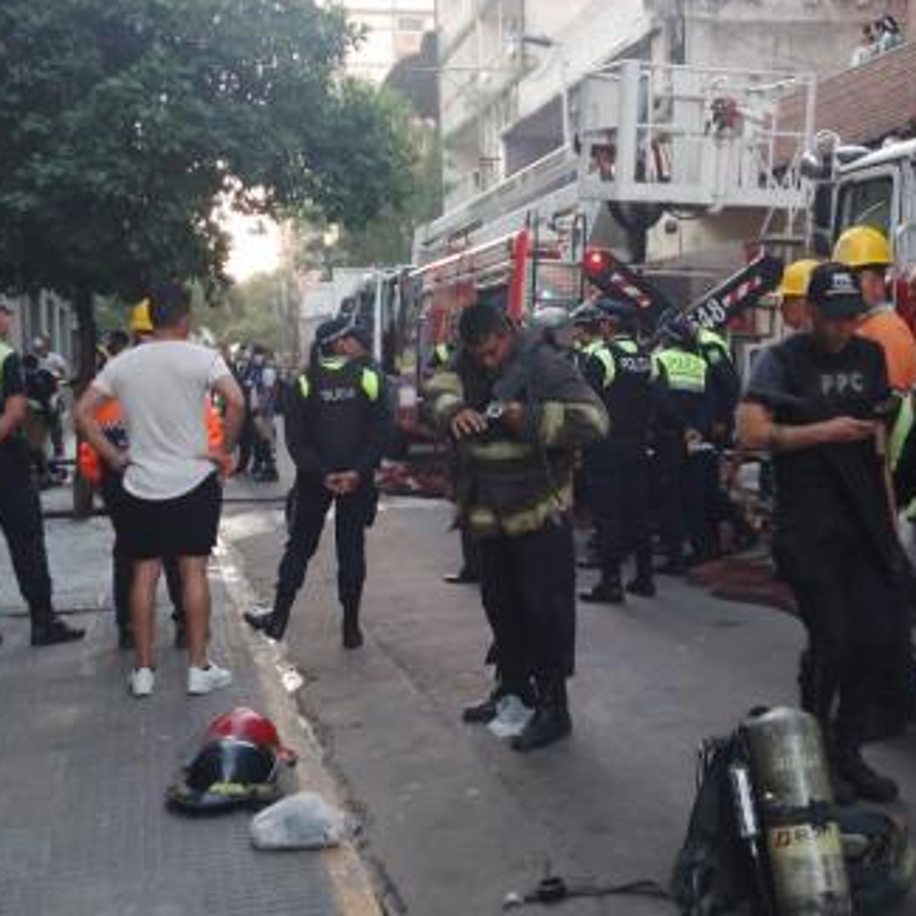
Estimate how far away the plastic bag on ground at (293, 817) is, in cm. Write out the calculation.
Endpoints: (249, 825), (349, 825)
Actual size ≈ 30.2 cm
Size in the image = 349 - 249 = 100 px
Focal length ≈ 1470 px
Distance from the camera = focal length · actual size / size in the image = 1470 · 30.2 / 100 = 443.9 cm
